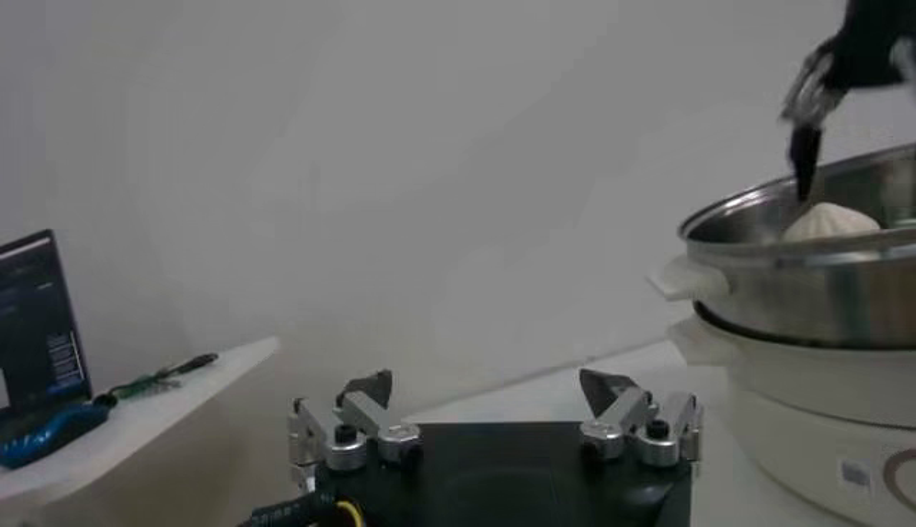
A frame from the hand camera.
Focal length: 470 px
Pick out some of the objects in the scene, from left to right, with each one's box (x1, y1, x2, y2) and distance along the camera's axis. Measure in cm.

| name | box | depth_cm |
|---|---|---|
| laptop | [0, 231, 92, 443] | 65.7 |
| white electric steamer pot | [650, 146, 916, 526] | 30.3 |
| metal steamer basket | [651, 146, 916, 351] | 27.5 |
| white steamed bun | [783, 202, 880, 242] | 41.4 |

